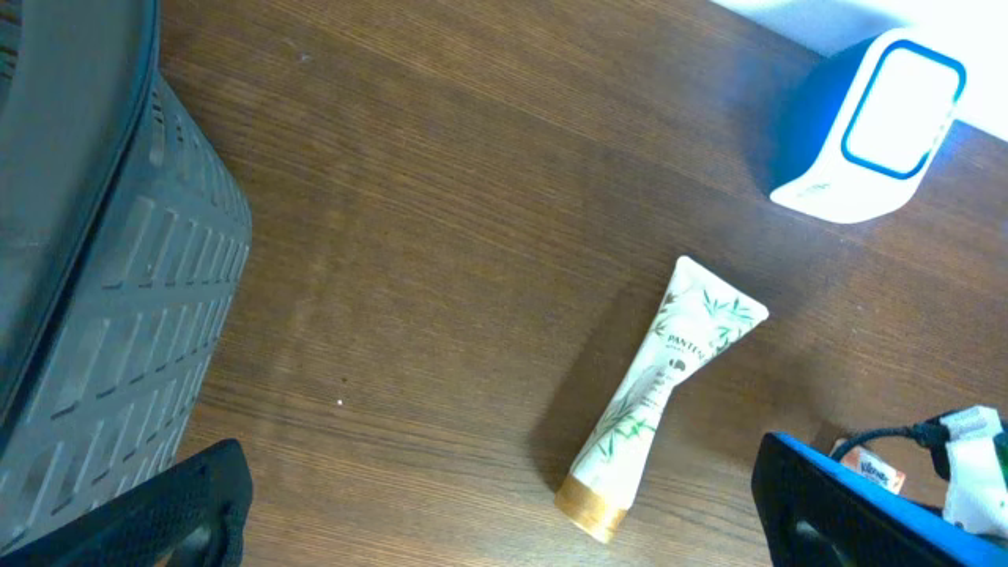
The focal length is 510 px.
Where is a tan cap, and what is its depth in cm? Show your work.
Position in the image: (596, 517)
Endpoints: (557, 490), (614, 527)
Size in pixels = √((614 - 557)² + (527 - 490)²) = 68 px
Real size ≈ 4.6 cm
Distance = focal length · real size / size in pixels = 510 · 4.6 / 68 = 34.5 cm
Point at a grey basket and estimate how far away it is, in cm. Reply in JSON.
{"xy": [117, 359], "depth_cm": 16.3}
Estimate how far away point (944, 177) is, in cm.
47.1
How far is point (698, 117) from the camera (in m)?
0.42
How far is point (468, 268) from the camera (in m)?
0.38
